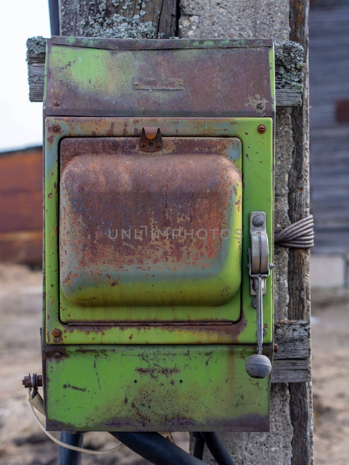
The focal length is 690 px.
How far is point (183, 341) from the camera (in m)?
1.08
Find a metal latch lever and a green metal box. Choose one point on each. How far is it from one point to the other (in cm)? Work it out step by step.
Metal latch lever: pixel (258, 288), depth ≈ 106.2 cm
Green metal box: pixel (154, 232), depth ≈ 104.4 cm
Offset in the image plane ≈ 18.2 cm
Depth offset = 106.2 - 104.4 = 1.8 cm
Distance = √(offset in the image plane² + depth offset²) = √(18.2² + 1.8²) = 18.3 cm
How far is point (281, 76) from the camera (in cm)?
122.9
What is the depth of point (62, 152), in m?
1.07
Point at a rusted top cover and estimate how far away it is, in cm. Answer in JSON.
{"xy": [159, 77], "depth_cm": 110.4}
